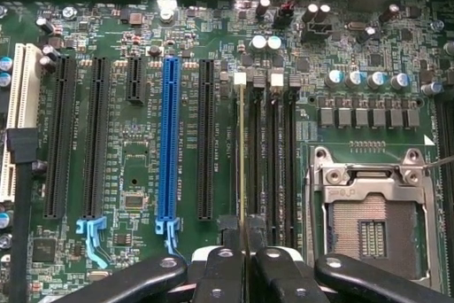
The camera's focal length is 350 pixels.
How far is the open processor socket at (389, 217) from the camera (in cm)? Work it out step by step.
True span ≈ 6.6 cm
Endpoints: (322, 222), (434, 214)
Span in the image = √((434 − 322)² + (222 − 214)²) = 112 px
Distance = focal length × true span ÷ span in the image = 350 × 6.6 ÷ 112 = 20.6 cm
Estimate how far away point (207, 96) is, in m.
0.20
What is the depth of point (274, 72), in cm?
20.4
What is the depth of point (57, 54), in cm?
19.9
